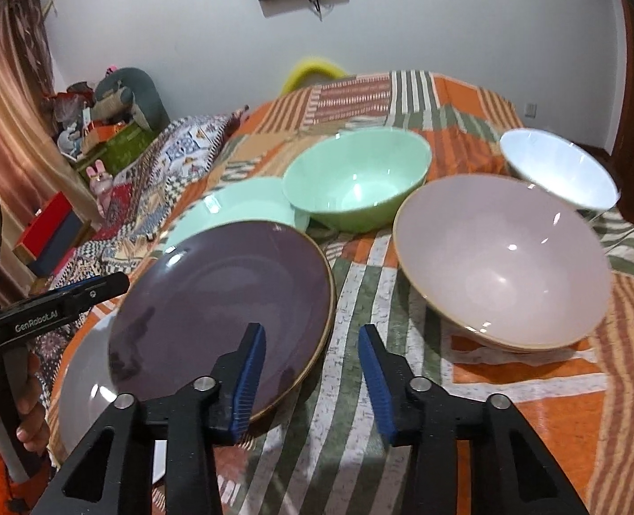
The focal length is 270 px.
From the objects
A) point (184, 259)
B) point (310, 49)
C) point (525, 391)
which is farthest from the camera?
point (310, 49)

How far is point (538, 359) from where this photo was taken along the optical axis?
0.115 m

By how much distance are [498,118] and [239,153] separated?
0.560 meters

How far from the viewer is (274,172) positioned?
1.262 feet

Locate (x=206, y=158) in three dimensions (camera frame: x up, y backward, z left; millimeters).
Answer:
(254, -630, 280)

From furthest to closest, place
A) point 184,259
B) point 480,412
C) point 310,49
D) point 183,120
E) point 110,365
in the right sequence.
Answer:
point 310,49 → point 183,120 → point 184,259 → point 110,365 → point 480,412

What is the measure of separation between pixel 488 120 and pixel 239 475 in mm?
622

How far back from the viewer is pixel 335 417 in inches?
5.41

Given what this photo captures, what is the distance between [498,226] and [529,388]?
0.400 feet

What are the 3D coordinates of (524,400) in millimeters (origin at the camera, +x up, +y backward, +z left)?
(-76, -102, -114)

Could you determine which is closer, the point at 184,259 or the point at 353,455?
the point at 353,455

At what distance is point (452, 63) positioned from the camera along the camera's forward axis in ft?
3.364

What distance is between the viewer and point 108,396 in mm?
177

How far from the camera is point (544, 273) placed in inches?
5.78

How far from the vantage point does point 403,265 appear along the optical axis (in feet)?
0.458

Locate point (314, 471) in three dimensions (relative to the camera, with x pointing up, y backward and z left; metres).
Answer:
(-0.116, -0.117, 0.001)

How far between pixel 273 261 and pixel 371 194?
127mm

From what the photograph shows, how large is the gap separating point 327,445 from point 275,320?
0.091 meters

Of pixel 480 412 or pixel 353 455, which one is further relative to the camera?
pixel 353 455

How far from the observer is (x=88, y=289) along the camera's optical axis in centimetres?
15.1

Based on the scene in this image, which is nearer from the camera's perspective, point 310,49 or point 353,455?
point 353,455

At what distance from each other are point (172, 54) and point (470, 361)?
1.748 meters

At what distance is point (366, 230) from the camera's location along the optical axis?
0.225 metres
